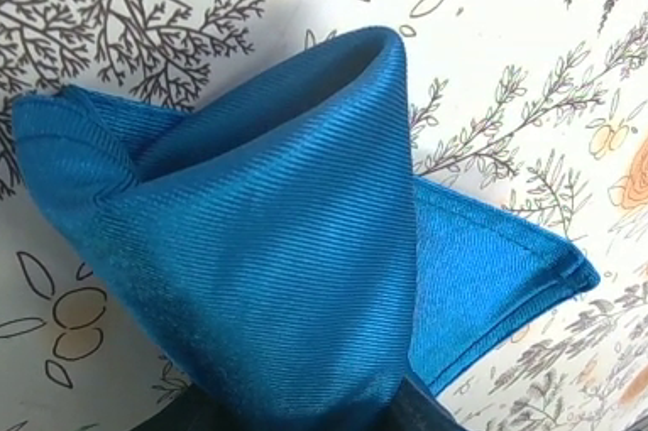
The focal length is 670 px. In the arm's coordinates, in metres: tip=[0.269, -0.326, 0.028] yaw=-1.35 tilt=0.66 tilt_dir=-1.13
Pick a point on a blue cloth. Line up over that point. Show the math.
Blue cloth: at (264, 230)
Going straight down, the gripper lands at: (276, 348)
Offset right in the image ≈ -0.018 m
Offset up in the image ≈ 0.058 m
Image right, in the arm's axes = (cos(yaw), sin(yaw)) = (cos(-1.35), sin(-1.35)) = (0.219, -0.976)
Image up, in the arm's axes = (-sin(yaw), cos(yaw)) = (0.976, 0.219)
Move = offset right × image right + offset up × image up = -0.018 × (0.219, -0.976) + 0.058 × (0.976, 0.219) = (0.053, 0.030) m
Goal = tip + move = (0.269, -0.326) + (0.053, 0.030) = (0.322, -0.296) m
Distance to move = √(0.053² + 0.030²) = 0.061 m
Lined up to begin with (within 0.02 m)? 0.061 ≥ 0.02, so no
